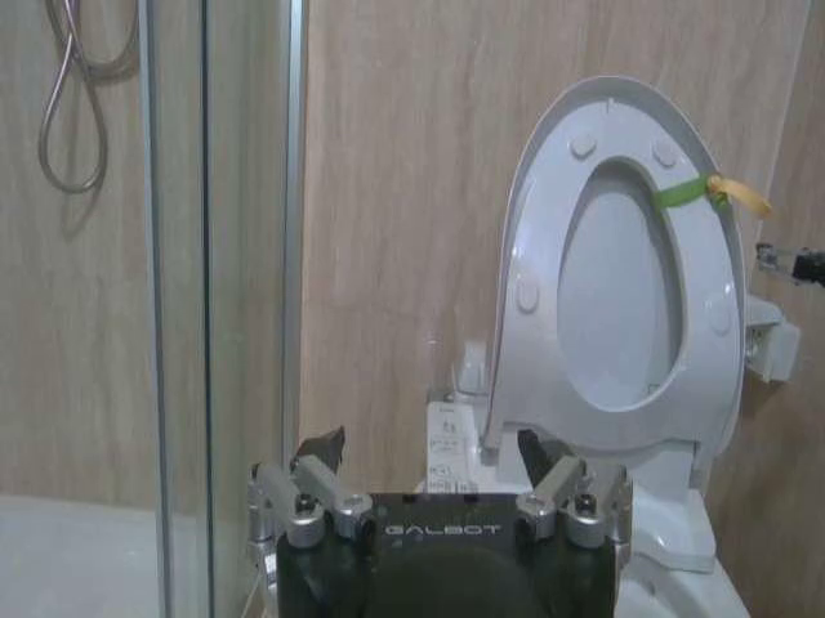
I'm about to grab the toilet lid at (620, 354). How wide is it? around 37.7 cm
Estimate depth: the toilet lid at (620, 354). around 72.7 cm
